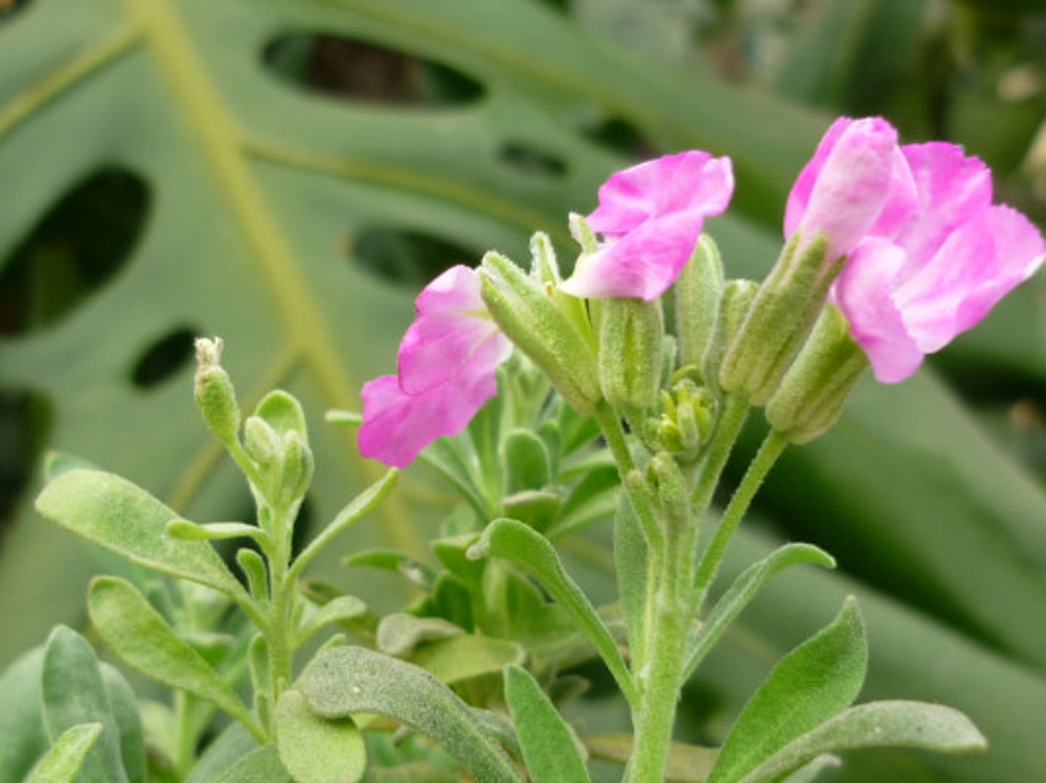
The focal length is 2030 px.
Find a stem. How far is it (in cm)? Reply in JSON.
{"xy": [738, 509], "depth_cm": 19.8}
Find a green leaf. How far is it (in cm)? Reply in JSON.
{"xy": [130, 526], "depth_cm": 19.9}
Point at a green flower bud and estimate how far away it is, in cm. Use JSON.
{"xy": [780, 320], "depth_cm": 19.6}
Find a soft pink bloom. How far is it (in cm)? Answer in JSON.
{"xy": [933, 261], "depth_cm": 20.4}
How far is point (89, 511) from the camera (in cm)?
19.6
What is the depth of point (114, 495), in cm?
19.9
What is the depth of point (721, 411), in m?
0.205
